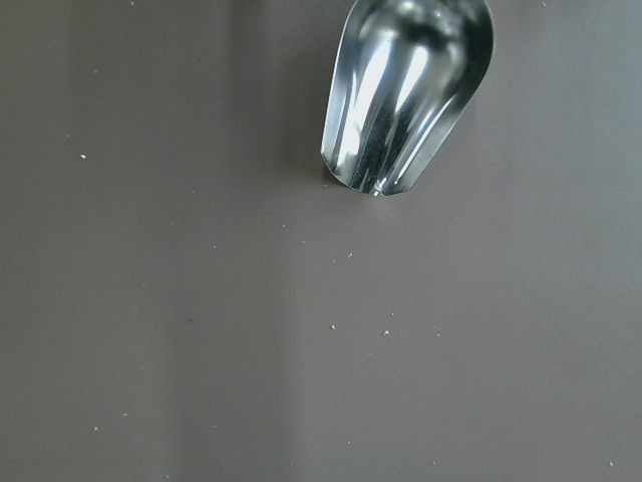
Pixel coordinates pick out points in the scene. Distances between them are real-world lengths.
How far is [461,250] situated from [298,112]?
15.7 cm

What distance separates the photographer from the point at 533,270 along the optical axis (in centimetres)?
33.9

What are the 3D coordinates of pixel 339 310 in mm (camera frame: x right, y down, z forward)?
(13, 53, 345)

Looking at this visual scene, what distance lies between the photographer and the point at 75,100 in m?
0.347

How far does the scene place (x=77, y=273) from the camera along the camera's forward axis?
13.80 inches

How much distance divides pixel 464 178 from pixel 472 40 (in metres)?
0.093

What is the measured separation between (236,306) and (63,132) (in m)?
0.184

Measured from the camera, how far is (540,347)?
1.118 ft

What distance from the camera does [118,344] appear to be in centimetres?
35.1

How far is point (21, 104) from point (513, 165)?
36.8cm

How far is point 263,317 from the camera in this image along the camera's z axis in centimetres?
34.7

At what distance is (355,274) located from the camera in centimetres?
34.4

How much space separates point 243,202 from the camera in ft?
1.131

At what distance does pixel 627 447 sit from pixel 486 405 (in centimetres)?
10.9

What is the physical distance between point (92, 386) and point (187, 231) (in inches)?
5.47

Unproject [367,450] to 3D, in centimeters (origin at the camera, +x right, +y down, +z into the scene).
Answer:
(3.4, 15.8, 34.8)

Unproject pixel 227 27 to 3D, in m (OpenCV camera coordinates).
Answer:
(-0.070, -0.156, 0.341)

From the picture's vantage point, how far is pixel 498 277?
340 millimetres
